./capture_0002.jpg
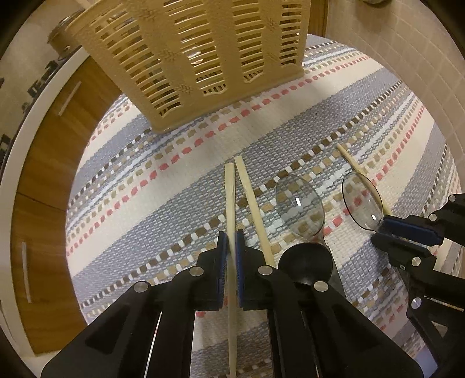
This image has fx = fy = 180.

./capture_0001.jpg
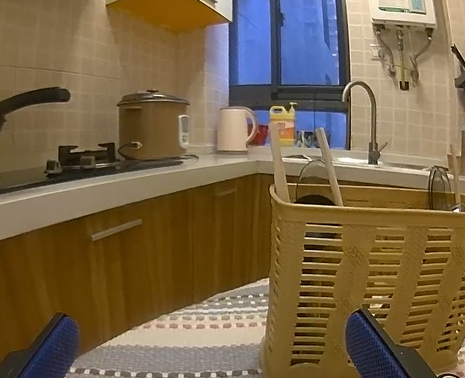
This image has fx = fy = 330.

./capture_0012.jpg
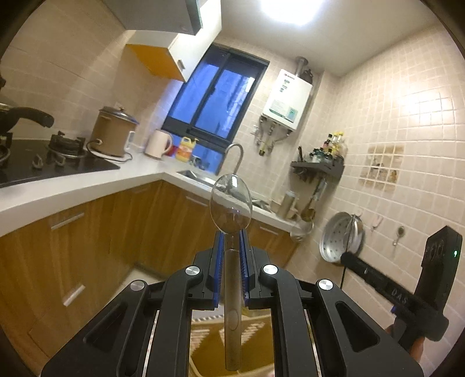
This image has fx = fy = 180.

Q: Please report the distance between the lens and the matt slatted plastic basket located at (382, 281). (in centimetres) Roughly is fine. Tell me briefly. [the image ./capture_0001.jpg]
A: 20 cm from the camera.
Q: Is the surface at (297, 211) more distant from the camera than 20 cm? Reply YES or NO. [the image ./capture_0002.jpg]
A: NO
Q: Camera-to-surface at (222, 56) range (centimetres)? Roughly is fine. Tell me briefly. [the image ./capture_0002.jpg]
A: Close to 11 cm.
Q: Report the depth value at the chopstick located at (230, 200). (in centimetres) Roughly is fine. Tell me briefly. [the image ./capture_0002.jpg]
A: 14 cm, roughly.
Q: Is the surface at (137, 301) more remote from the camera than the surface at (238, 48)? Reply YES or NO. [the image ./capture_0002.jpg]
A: NO
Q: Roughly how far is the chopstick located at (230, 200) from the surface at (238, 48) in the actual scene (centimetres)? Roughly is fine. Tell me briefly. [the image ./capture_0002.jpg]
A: ~13 cm
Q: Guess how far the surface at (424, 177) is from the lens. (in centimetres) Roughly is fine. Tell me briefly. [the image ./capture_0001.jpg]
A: 102 cm.
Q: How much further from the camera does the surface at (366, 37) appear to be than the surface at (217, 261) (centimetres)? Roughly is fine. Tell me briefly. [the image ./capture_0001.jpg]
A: Just about 49 cm.
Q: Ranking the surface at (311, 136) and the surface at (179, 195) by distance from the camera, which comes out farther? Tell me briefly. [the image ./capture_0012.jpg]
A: the surface at (311, 136)
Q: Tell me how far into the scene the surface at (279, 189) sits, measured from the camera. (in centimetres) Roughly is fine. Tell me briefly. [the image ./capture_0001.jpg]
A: 25 cm or so.
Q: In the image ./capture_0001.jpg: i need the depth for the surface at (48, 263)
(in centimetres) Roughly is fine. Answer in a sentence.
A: It's roughly 47 cm from the lens.
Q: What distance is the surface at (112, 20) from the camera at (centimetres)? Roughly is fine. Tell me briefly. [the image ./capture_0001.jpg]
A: Roughly 127 cm.
